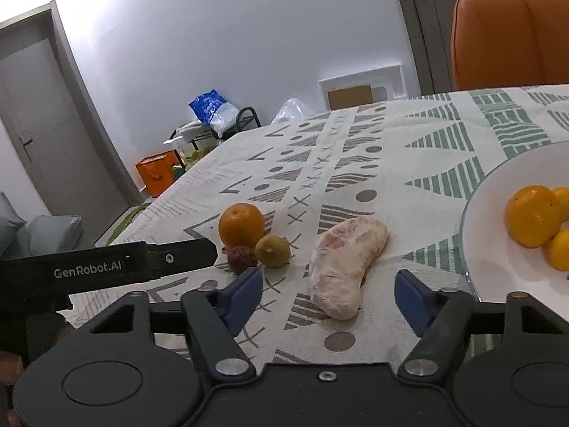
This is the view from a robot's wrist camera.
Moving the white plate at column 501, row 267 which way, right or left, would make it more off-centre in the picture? right
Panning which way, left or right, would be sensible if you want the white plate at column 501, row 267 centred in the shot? right
